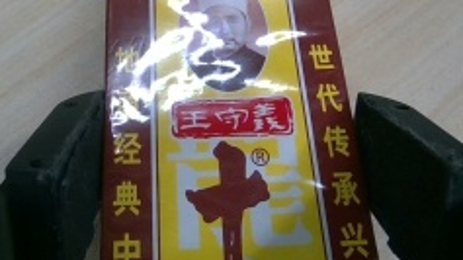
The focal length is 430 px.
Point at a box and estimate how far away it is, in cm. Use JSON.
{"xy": [237, 239], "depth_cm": 7.8}
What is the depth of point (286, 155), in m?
0.084
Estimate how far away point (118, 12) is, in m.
0.094
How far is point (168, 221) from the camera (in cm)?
7.8
